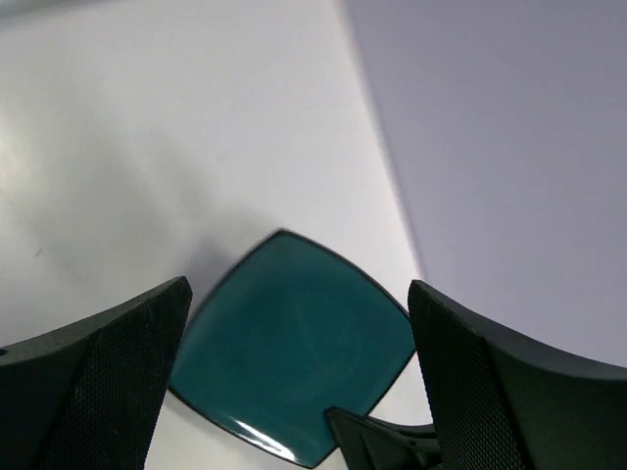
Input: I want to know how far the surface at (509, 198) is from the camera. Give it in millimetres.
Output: Roughly 558 millimetres
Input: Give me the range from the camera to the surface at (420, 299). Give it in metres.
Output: Roughly 0.131 metres
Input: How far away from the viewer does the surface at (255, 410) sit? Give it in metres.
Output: Roughly 0.348 metres
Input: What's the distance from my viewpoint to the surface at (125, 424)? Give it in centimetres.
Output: Roughly 10.1 centimetres
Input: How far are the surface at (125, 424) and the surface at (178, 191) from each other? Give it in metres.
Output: Roughly 0.328 metres
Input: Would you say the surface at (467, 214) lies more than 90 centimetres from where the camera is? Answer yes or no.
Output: No
